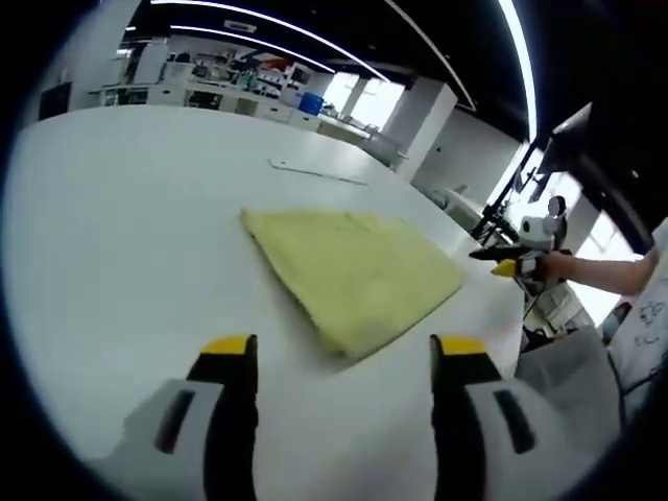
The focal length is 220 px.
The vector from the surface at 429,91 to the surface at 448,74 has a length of 0.59 meters.
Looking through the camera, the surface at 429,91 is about 3.40 meters away.
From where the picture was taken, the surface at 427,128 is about 3.77 meters away.
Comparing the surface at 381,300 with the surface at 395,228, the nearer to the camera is the surface at 381,300.
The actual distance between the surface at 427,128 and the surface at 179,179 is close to 4.61 meters.
